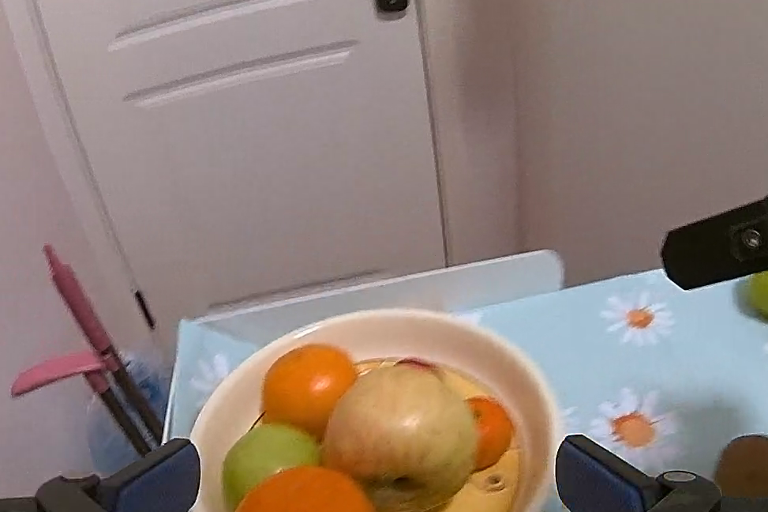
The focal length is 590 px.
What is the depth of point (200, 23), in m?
1.030
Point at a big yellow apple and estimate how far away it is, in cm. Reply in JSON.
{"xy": [400, 443], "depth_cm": 24.4}
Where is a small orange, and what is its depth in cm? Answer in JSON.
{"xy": [492, 431], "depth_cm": 29.8}
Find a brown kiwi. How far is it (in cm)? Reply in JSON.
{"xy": [757, 464], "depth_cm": 24.2}
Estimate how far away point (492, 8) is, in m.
1.092
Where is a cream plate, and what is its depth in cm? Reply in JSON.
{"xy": [532, 388], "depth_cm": 31.4}
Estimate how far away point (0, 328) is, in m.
0.834
